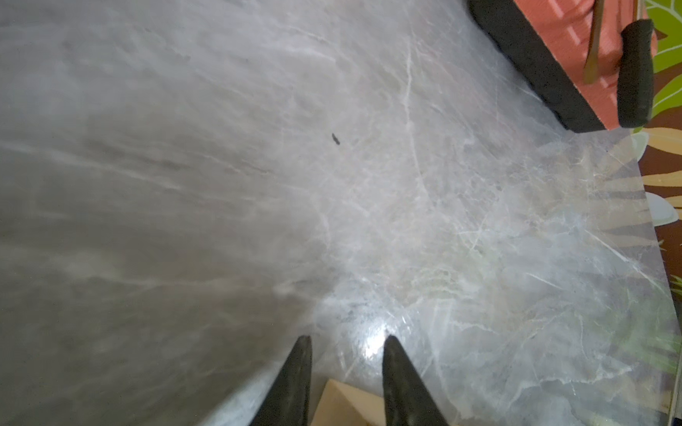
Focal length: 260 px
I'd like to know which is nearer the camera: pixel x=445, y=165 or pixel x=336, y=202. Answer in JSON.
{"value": "pixel x=336, y=202"}

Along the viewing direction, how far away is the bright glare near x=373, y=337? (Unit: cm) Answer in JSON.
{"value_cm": 13.1}

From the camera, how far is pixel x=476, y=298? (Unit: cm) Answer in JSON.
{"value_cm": 17.2}

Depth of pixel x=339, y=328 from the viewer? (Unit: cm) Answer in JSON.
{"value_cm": 12.2}

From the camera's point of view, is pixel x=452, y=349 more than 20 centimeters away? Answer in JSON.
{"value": false}

